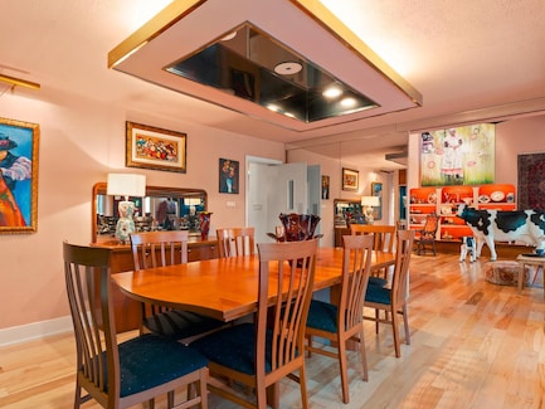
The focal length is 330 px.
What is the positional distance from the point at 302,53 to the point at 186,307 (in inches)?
65.3

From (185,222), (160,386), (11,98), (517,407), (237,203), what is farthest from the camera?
(237,203)

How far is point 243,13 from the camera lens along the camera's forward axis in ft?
5.37

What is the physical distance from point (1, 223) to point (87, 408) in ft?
5.81

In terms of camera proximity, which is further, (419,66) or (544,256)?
(544,256)

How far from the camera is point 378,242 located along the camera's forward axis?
3752 millimetres

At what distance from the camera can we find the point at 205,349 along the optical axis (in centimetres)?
160

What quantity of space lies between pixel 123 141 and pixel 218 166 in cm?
140

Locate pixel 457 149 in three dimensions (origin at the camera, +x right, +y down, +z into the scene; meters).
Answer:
(3.99, -1.22, 7.94)

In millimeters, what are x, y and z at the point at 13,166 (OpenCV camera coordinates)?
(-2250, -327, 2603)

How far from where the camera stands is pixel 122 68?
216 centimetres

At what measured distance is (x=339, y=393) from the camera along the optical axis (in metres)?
2.10

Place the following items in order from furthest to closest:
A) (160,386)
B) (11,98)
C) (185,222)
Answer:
1. (185,222)
2. (11,98)
3. (160,386)

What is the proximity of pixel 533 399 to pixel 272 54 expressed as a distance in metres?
2.64

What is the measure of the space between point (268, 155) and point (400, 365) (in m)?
3.66

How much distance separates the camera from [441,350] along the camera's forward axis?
9.39 ft

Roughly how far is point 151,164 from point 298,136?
2.48 metres

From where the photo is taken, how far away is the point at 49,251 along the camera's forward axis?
285 centimetres

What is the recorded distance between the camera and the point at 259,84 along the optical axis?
8.61 ft

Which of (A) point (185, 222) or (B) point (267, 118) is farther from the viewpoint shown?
(A) point (185, 222)

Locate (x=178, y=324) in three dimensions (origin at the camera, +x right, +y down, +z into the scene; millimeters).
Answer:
(-566, 702, 1881)

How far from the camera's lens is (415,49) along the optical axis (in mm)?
2503

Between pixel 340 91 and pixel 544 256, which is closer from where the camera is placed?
pixel 340 91
